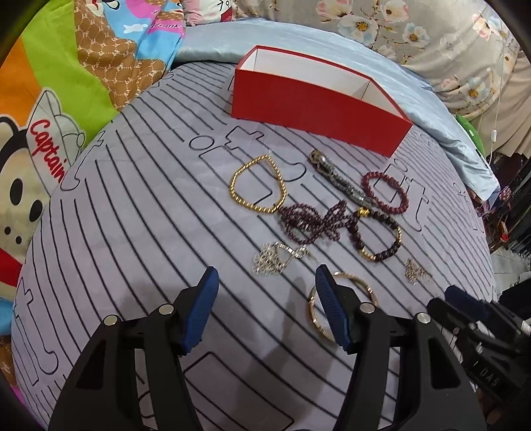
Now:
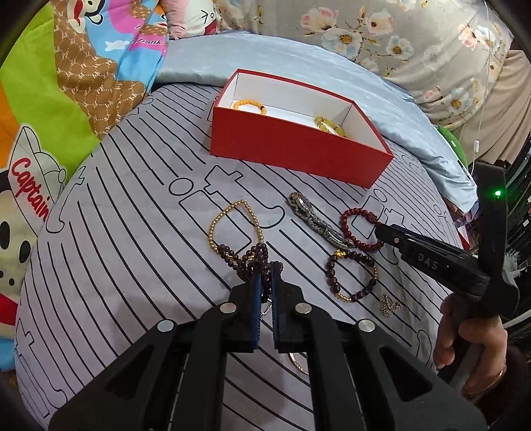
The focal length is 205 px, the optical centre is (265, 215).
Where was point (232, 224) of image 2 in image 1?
[254, 177]
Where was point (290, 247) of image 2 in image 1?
[313, 201]
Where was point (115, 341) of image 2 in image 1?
[118, 294]
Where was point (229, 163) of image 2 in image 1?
[250, 124]
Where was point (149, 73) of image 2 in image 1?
[169, 52]
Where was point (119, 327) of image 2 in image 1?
[124, 278]
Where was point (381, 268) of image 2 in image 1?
[404, 232]
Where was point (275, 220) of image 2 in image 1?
[297, 175]
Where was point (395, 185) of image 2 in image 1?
[415, 159]
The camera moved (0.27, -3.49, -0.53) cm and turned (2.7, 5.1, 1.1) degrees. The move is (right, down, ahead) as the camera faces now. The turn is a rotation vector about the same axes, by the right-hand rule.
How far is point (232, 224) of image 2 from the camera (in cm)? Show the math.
Match in image 1: (254, 177)
Lens distortion: small
Without the rotation = (254, 177) rotated by (-2.7, -5.1, -1.1) degrees = (235, 187)
Parallax in y = 187 − 224 = -37 px
Pixels from centre = 187 − 215 = -28 px
Depth = (focal length × move down − pixels from centre × move ahead) ÷ parallax = (205 × (-3.49) − (-28) × (-0.53)) ÷ (-37) = (-715.45 − 14.84) ÷ (-37) = -730.29 ÷ (-37) = 19.7 cm
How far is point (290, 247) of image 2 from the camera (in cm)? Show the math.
Match in image 1: (313, 201)
Lens distortion: small
Without the rotation = (313, 201) rotated by (-2.7, -5.1, -1.1) degrees = (294, 210)
Parallax in y = 210 − 247 = -37 px
Pixels from centre = 210 − 215 = -5 px
Depth = (focal length × move down − pixels from centre × move ahead) ÷ parallax = (205 × (-3.49) − (-5) × (-0.53)) ÷ (-37) = (-715.45 − 2.65) ÷ (-37) = -718.1 ÷ (-37) = 19.4 cm
